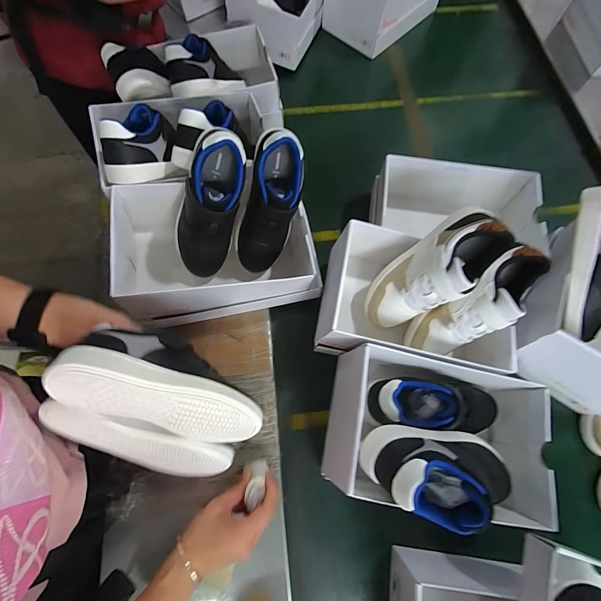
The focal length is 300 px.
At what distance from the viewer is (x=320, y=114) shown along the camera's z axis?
0.766 m

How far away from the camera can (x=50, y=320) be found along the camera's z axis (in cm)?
35.5

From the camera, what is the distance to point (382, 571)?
47.6cm

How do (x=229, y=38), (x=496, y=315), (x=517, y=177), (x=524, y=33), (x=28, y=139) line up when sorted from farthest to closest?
1. (x=28, y=139)
2. (x=524, y=33)
3. (x=229, y=38)
4. (x=517, y=177)
5. (x=496, y=315)

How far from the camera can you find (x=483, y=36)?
3.052 feet

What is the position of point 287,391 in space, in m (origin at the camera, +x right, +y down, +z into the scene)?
(-0.023, 0.162, 0.544)

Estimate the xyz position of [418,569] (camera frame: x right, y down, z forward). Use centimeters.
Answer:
(15.7, 35.9, 40.5)

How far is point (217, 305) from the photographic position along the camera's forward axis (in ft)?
1.655

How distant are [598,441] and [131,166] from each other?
86.7 cm

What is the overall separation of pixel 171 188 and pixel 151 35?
1.521ft

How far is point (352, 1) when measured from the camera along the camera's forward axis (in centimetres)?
77.8

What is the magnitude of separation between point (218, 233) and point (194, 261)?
7.8 centimetres

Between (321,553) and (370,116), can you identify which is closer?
(321,553)

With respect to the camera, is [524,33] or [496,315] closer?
[496,315]

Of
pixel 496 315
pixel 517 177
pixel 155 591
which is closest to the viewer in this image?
pixel 155 591

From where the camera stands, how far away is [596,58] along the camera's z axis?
0.762 metres

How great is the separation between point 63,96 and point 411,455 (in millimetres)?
926

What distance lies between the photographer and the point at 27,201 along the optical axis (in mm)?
1624

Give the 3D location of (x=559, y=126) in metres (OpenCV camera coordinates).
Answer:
(0.663, -0.447, 0.779)

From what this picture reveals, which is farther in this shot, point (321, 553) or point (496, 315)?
point (321, 553)

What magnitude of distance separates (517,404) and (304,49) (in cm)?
95.3

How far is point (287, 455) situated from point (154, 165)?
0.514 meters

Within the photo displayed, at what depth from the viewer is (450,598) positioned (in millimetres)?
469
